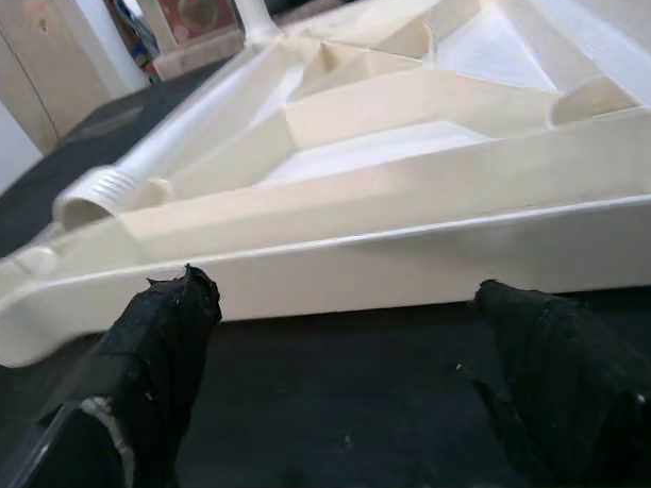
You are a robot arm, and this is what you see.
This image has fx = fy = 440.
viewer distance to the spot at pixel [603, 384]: 6.2 cm.
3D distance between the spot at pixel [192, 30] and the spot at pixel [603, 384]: 95.6 cm.
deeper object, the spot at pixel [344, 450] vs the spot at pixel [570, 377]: The spot at pixel [344, 450].
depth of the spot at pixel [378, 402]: 14.1 cm.
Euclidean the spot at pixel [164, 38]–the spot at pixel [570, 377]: 96.7 cm.
